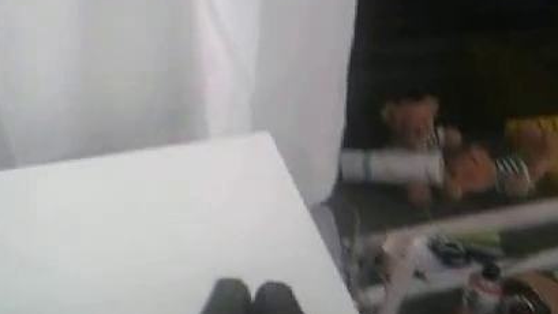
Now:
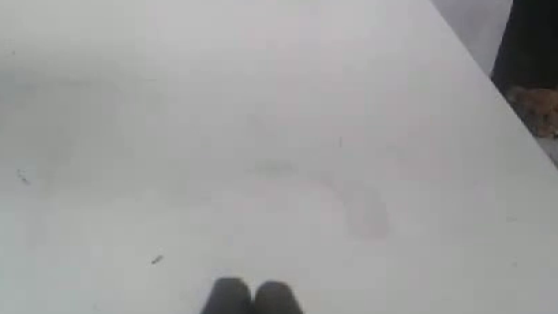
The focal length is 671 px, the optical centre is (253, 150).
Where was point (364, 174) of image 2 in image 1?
out of view
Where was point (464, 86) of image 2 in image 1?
[322, 291]
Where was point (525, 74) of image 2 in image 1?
[399, 81]
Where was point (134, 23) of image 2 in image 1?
[29, 271]
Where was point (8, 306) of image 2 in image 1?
out of view
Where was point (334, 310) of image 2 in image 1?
out of view
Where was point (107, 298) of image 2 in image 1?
out of view
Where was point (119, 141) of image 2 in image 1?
out of view
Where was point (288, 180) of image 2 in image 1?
out of view
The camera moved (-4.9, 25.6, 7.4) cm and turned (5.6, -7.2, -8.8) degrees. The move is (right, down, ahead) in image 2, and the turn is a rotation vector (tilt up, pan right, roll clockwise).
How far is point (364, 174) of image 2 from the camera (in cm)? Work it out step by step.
Match in image 1: out of view, so can't triangulate
Depth: about 42.3 cm
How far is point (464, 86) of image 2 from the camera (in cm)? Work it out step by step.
Match in image 1: (322, 291)
Lens distortion: small
Without the rotation = (322, 291) rotated by (-5.6, 7.2, 8.8) degrees = (383, 381)
Parallax in y = 381 - 86 = 295 px
Pixels from centre = 381 - 150 = 231 px
Depth = (focal length * move down - pixels from centre * move ahead) / parallax = (671 * 25.6 - 231 * 7.4) / 295 = (17177.6 - 1709.4) / 295 = 15468.2 / 295 = 52.4 cm
